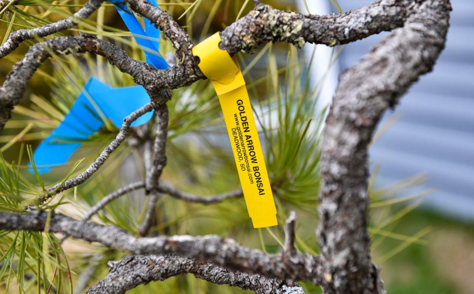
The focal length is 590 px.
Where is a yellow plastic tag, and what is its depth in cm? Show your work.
Location: (240, 128)
Edge pixels: (212, 35), (269, 226)
Apparent size = sqrt((269 - 212)**2 + (226 - 35)**2) = 199 px
Actual size ~ 12.0 cm
Depth = focal length * actual size / apparent size = 590 * 12.0 / 199 = 35.6 cm
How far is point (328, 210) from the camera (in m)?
0.291
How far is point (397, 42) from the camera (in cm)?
28.9
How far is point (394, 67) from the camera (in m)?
0.284
